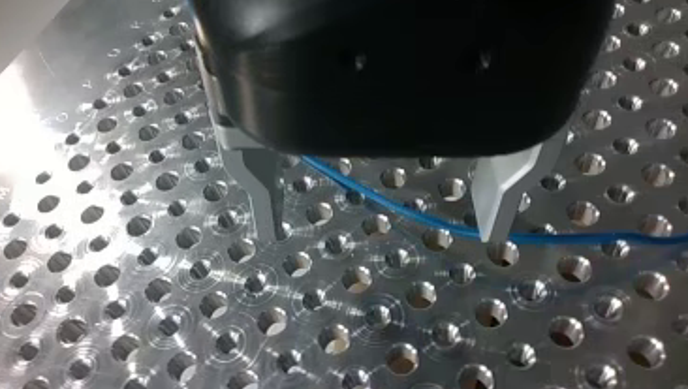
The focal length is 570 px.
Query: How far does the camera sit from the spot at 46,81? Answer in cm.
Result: about 25.5cm
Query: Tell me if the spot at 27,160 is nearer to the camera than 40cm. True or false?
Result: true
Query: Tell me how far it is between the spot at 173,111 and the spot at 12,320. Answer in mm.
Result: about 96mm
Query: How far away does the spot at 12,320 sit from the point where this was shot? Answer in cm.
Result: about 18.3cm
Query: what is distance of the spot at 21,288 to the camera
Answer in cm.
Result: about 19.0cm
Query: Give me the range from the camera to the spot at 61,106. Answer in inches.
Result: about 9.6in
